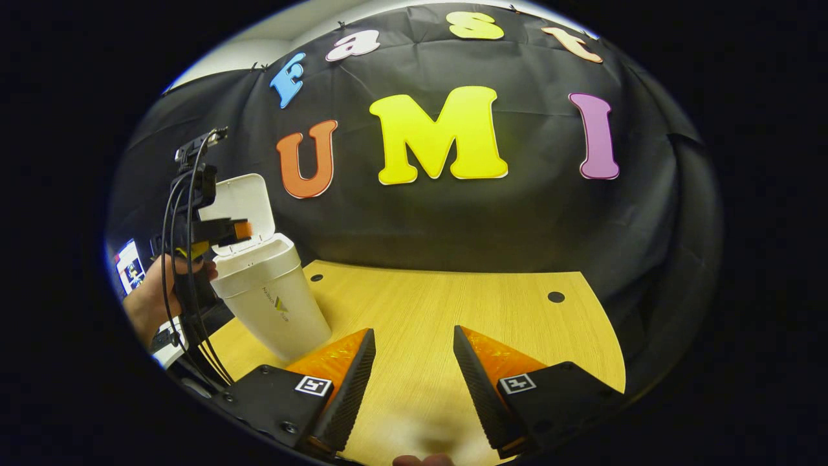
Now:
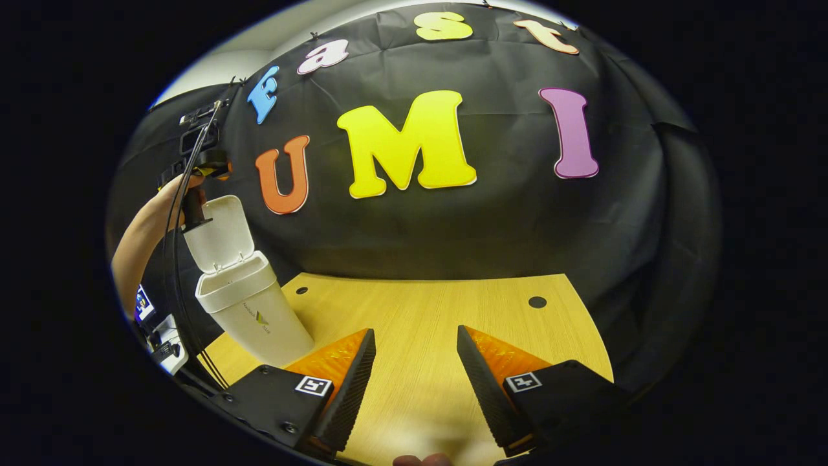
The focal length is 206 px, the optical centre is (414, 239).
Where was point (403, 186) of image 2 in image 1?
[435, 175]
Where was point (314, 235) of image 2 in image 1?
[335, 221]
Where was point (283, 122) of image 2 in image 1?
[308, 107]
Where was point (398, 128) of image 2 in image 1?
[433, 118]
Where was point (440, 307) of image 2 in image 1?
[462, 299]
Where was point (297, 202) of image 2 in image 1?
[320, 187]
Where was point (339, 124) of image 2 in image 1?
[371, 110]
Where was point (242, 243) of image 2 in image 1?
[262, 225]
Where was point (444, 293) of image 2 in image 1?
[465, 285]
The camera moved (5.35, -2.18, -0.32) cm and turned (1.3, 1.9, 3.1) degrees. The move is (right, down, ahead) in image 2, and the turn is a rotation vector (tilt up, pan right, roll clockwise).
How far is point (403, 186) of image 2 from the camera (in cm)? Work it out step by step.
Match in image 1: (435, 175)
Lens distortion: too large to triangulate
Depth ~ 51.7 cm
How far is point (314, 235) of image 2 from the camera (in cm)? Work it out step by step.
Match in image 1: (335, 221)
Lens distortion: too large to triangulate
Depth ~ 66.1 cm
